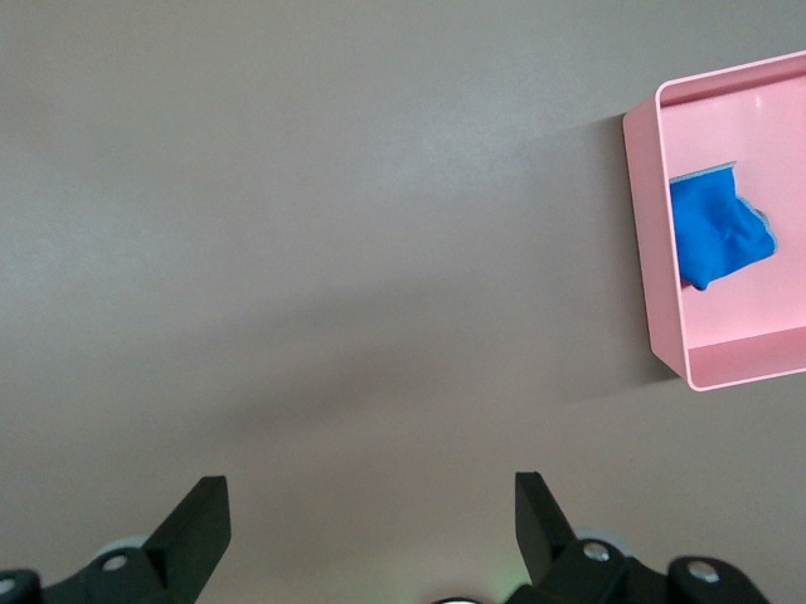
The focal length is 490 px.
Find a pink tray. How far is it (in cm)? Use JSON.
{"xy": [737, 332], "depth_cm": 60.6}
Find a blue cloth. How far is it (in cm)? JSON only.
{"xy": [723, 235], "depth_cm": 55.6}
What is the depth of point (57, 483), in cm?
66.7
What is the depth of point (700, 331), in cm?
60.8
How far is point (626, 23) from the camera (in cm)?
54.4
